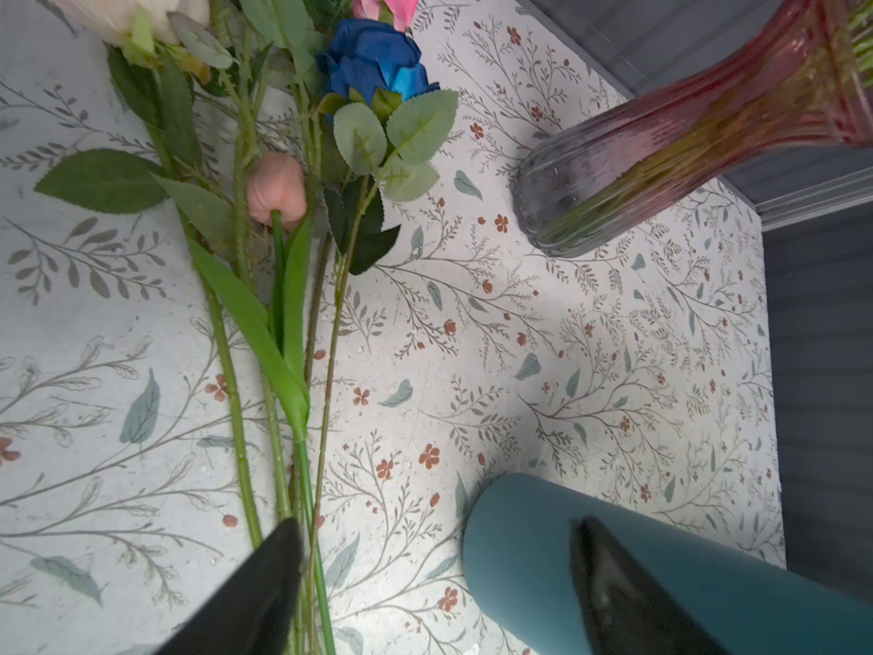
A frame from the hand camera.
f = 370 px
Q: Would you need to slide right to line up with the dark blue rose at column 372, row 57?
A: no
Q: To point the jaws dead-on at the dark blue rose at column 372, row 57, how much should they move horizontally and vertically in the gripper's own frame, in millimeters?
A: The gripper should go 36 mm to the left and 122 mm up.
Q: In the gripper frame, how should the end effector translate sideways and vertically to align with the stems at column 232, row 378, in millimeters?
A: In the gripper's own frame, pointing the fingers straight at the stems at column 232, row 378 calls for a shift of 114 mm to the left and 29 mm down.
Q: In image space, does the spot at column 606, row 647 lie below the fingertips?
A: Yes.
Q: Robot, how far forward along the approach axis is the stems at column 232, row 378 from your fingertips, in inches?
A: Still 4.3 in.
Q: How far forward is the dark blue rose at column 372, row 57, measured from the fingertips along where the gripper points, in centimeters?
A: 18.8 cm more.
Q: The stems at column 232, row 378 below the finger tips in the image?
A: No.
